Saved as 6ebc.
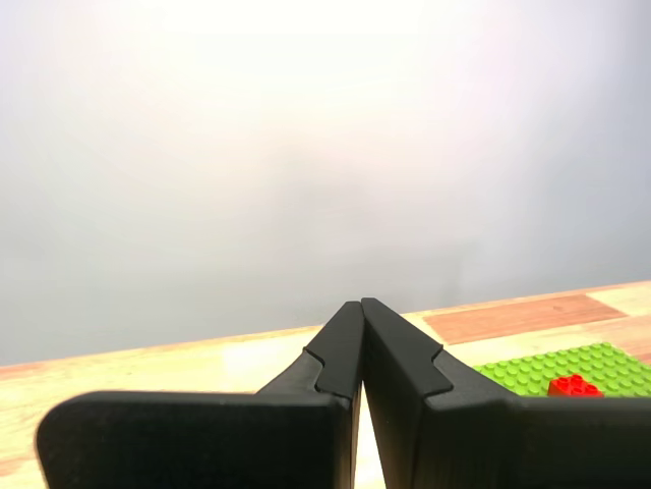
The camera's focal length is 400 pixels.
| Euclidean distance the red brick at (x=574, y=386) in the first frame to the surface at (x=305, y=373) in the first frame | 41.3 cm |
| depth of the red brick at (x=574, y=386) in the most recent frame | 37.7 cm |
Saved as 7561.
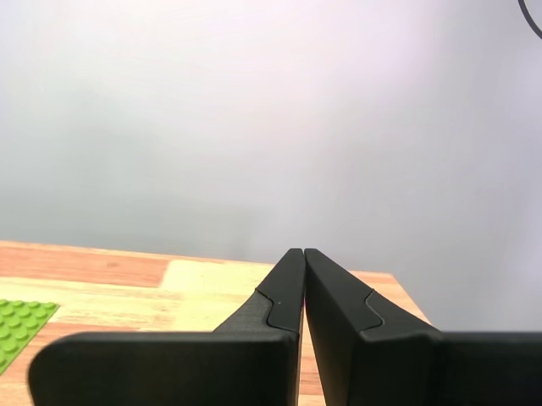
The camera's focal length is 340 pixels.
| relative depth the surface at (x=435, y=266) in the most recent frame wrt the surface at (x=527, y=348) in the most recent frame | 113.2 cm |
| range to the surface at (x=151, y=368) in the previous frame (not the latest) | 44.7 cm |
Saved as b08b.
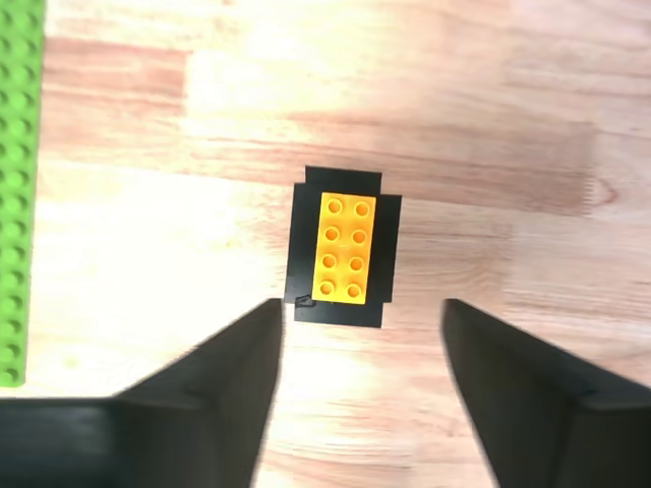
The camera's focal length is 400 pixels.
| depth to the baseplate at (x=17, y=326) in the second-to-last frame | 33.6 cm |
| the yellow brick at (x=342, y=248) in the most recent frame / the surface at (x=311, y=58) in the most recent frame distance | 12.3 cm |
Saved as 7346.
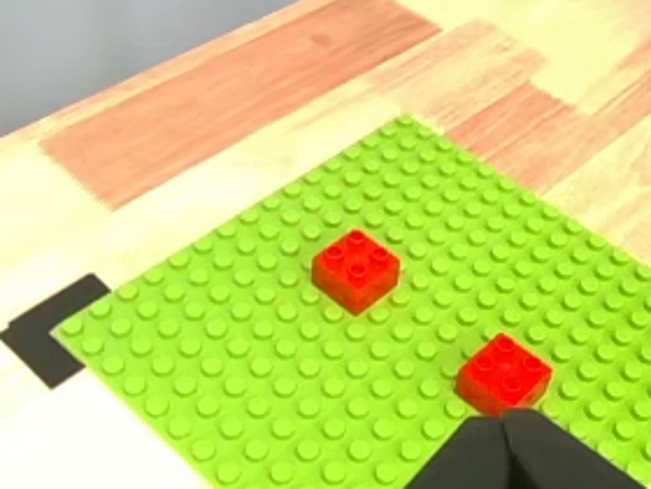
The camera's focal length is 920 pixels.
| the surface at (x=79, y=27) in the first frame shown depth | 80.9 cm |
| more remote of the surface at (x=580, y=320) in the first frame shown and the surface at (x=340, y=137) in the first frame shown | the surface at (x=340, y=137) in the first frame shown |
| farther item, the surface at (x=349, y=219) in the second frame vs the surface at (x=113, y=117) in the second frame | the surface at (x=349, y=219) in the second frame |
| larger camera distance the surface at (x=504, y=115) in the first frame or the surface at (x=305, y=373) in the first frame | the surface at (x=504, y=115) in the first frame |
